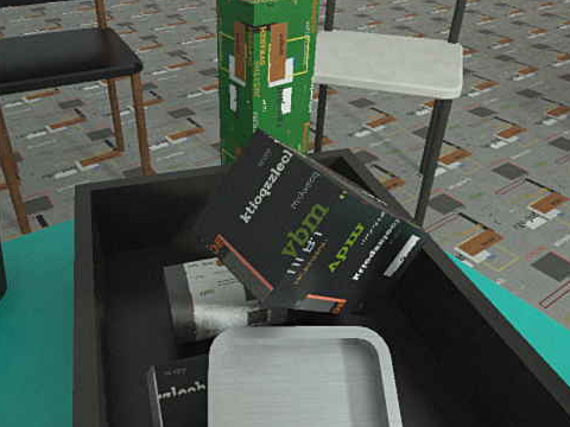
Which has the larger distance to the camera, the box located at (265, 64) or the point at (524, 174)? Tell me briefly.
Answer:
The point at (524, 174) sits farther back.
Camera distance of the point at (350, 254)? A rough figure will do. Tell me briefly.
Answer:
11 in.
quick q: the point at (488, 424) under 22 in from the cam?
Answer:
yes
What's the camera's distance to the point at (334, 70)? A rough figure will do. Tell me briefly.
Answer:
Roughly 53 in.
Need depth of the point at (491, 331) from the camera. A rough figure will do. Tell me briefly.
Answer:
13 in from the camera.
Camera-to-point at (467, 182) range? A rough figure will do. Tell me briefly.
Answer:
Around 71 in.
I want to know how far the point at (56, 170) is from the camera. A rough figure will do. Tell me briefly.
Answer:
Approximately 69 in.
How distant is the box located at (265, 64) from the point at (334, 70)? A rough figure will do. Tell me briefly.
Answer:
Straight line: 36 in.
